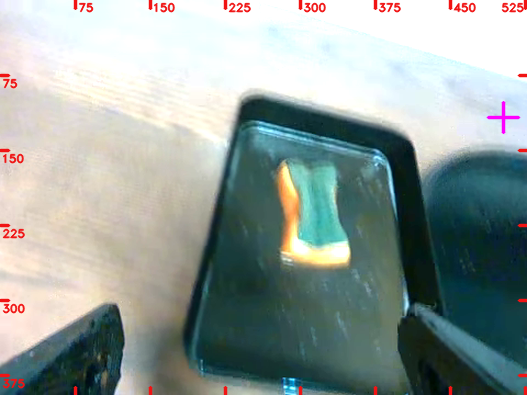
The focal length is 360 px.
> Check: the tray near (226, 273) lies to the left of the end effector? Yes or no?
yes
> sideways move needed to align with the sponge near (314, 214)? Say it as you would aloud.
four centimetres right
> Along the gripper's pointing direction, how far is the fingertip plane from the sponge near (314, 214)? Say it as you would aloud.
nineteen centimetres
